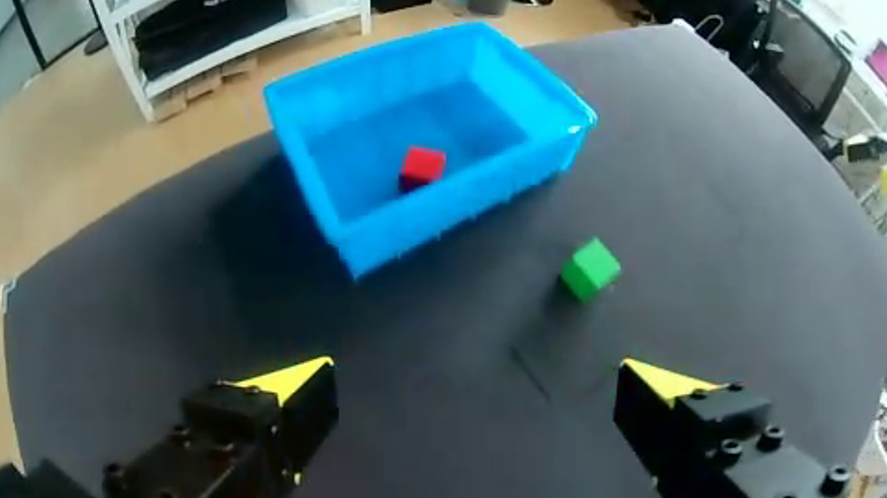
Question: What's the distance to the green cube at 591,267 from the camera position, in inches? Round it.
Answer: ~11 in

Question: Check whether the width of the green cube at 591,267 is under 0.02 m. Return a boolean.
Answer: false

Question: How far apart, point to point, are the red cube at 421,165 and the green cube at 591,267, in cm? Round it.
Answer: ~15 cm

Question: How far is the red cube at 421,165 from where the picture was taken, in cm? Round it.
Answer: ~30 cm

